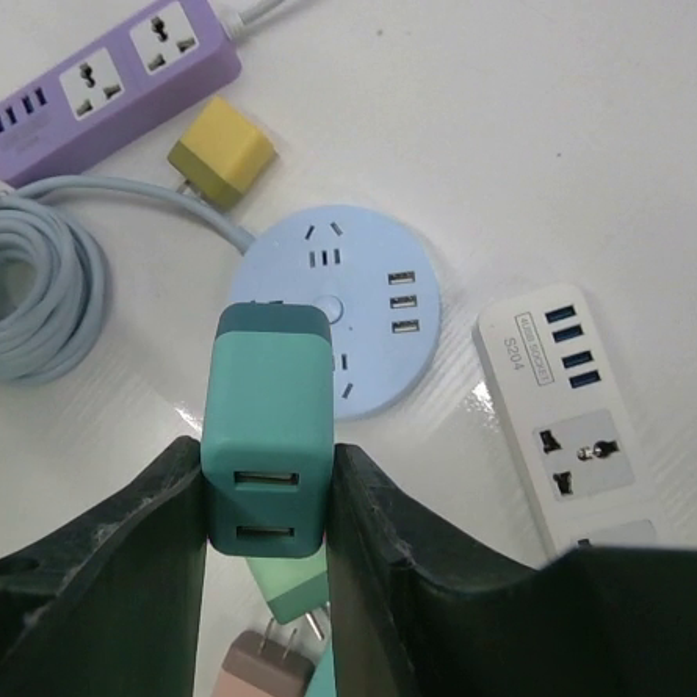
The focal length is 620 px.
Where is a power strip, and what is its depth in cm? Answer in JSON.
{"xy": [552, 379], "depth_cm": 27.4}
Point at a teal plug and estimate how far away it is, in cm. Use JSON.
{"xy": [270, 403], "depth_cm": 12.2}
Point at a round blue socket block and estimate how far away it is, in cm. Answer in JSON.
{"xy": [350, 262], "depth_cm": 30.4}
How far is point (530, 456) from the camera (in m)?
0.273
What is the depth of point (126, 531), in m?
0.084
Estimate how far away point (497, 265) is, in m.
0.313
